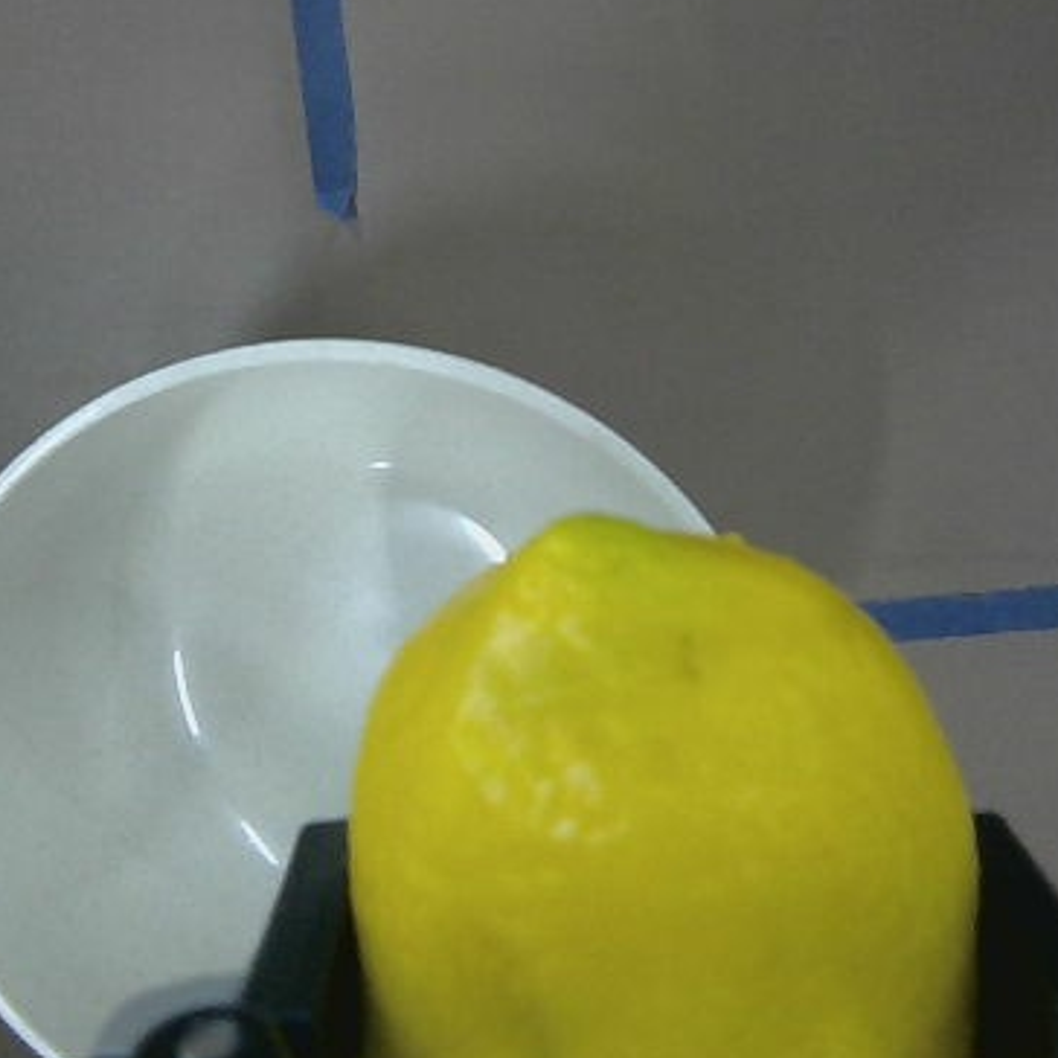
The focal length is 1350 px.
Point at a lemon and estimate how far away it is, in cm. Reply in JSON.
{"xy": [664, 838], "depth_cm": 12.6}
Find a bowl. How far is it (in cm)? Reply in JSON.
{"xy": [158, 626], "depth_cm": 28.2}
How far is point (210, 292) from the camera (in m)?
0.28
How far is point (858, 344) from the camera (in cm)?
27.9
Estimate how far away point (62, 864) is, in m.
0.26
